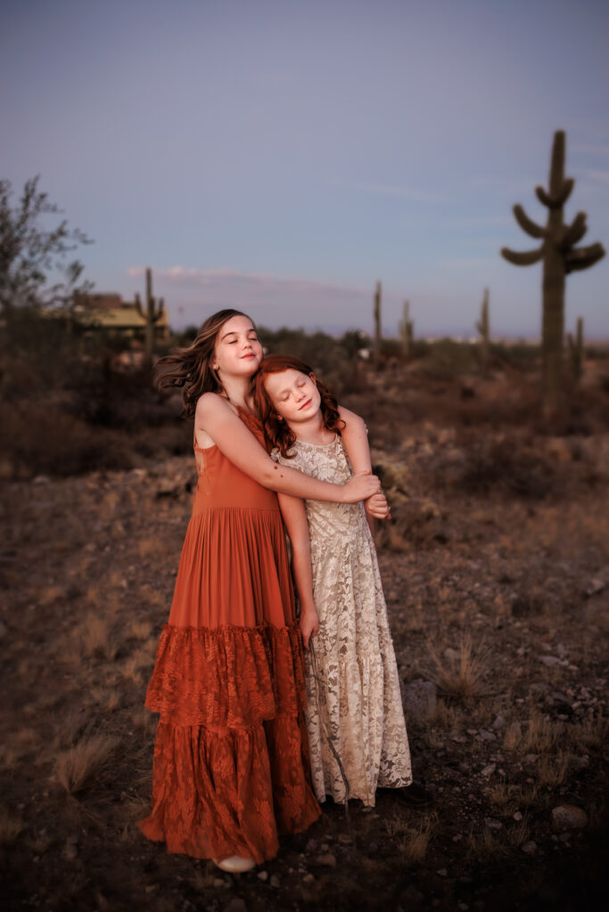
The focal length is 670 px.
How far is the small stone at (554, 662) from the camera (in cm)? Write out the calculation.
Endpoints: (539, 660), (569, 663)
Real size ≈ 18.2 cm
Size in pixels = √((569 - 539)² + (663 - 660)²) = 30 px
Distance = focal length · real size / size in pixels = 670 · 18.2 / 30 = 406.5 cm
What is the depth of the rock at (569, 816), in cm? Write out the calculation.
Endpoints: (551, 817), (587, 817)
Real size ≈ 14.1 cm
Size in pixels = 587 - 551 = 36 px
Distance = focal length · real size / size in pixels = 670 · 14.1 / 36 = 262.4 cm
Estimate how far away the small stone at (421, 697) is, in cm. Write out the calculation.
Endpoints: (419, 678), (419, 721)
Real size ≈ 22.9 cm
Size in pixels = 721 - 678 = 43 px
Distance = focal length · real size / size in pixels = 670 · 22.9 / 43 = 356.8 cm
